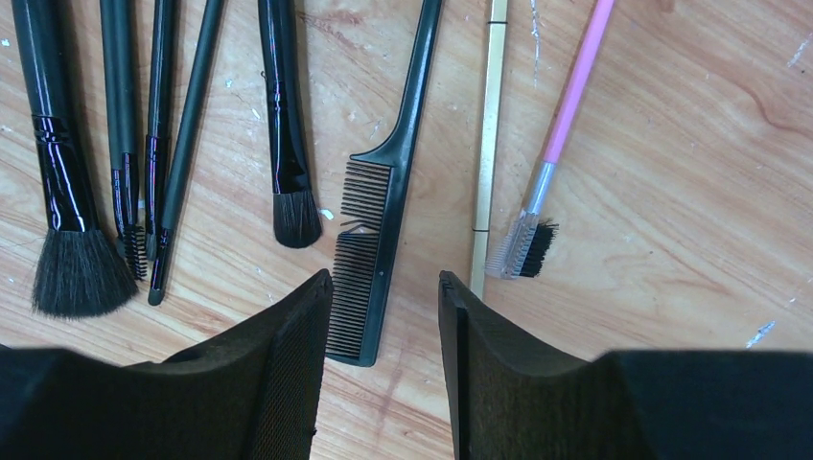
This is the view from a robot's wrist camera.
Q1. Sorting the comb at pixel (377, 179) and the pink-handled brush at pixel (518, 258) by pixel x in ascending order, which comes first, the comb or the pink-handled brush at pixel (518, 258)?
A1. the comb

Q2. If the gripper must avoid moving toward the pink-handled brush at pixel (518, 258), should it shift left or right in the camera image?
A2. left

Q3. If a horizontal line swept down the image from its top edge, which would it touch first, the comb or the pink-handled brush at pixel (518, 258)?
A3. the comb

